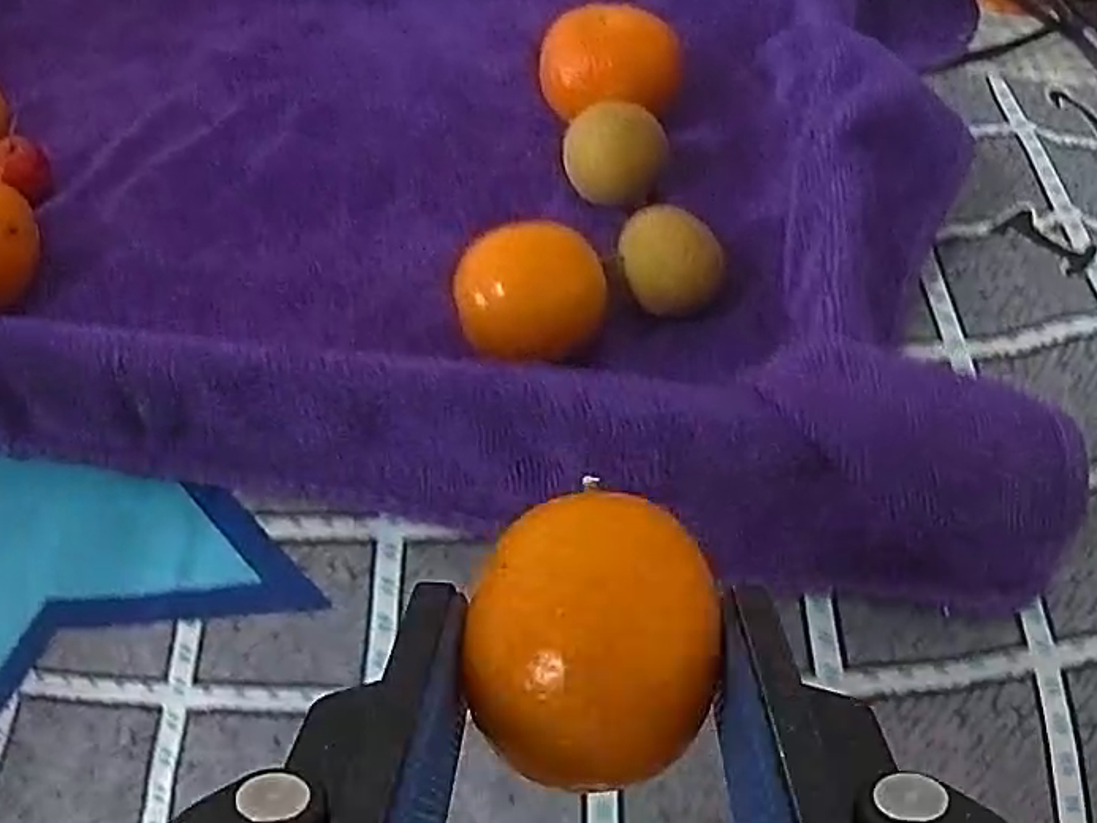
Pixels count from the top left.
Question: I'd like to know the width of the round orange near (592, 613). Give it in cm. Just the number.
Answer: 2.9

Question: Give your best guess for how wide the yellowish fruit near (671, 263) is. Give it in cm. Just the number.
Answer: 2.6

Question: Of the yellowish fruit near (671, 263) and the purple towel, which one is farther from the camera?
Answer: purple towel

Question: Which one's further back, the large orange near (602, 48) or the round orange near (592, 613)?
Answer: large orange

